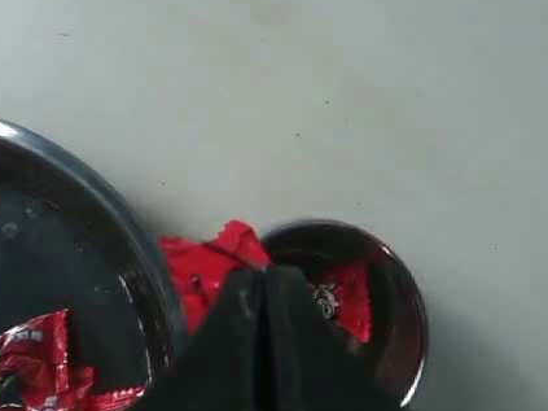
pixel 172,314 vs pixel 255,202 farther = pixel 255,202
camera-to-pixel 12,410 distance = 245 mm
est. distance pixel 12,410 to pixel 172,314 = 74 mm
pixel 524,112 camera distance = 290 mm
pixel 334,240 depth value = 218 mm
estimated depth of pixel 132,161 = 277 mm
